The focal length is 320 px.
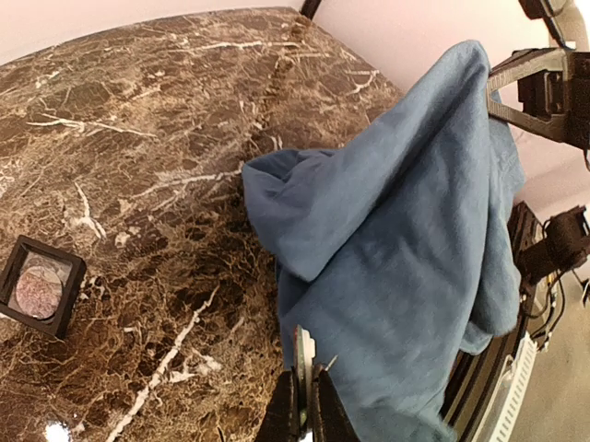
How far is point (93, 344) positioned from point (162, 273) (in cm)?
8.8

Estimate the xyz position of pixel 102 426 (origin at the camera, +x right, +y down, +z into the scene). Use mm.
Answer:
(-142, 157, 174)

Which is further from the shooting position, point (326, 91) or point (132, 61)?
point (326, 91)

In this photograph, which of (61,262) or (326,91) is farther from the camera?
(326,91)

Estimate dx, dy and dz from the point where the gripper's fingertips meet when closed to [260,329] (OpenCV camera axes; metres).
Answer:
(-0.029, 0.042, 0.171)

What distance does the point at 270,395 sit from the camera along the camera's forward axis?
0.074m

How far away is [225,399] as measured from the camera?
0.728 feet

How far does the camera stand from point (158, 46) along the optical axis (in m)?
0.417

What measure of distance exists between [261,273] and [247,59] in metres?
0.362

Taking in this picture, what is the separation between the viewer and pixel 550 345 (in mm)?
390

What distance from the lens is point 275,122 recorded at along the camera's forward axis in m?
0.409

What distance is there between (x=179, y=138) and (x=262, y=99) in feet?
0.477

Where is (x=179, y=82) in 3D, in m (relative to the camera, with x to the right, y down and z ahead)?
(-0.152, -0.187, 0.388)

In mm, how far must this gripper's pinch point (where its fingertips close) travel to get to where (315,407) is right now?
27

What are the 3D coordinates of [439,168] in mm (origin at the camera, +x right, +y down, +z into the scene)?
(77, -26, 150)

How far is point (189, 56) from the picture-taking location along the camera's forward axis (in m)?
0.426

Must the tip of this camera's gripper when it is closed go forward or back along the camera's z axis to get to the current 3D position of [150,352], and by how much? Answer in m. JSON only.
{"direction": "forward", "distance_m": 0.128}

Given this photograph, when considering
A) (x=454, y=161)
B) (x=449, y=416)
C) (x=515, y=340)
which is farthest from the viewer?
(x=515, y=340)

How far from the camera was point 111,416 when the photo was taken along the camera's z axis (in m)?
0.181

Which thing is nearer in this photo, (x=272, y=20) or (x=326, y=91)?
(x=326, y=91)

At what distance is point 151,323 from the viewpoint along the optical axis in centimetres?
23.3

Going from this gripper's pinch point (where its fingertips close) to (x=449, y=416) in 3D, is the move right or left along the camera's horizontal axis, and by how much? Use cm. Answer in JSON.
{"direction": "right", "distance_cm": 17.3}

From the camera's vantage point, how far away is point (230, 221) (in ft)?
1.014

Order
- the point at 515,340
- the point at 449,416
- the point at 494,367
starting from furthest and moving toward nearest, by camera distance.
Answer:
the point at 515,340, the point at 494,367, the point at 449,416

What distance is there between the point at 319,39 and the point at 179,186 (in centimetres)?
50.3

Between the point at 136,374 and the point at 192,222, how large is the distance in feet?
0.487

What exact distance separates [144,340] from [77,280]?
7.4 centimetres
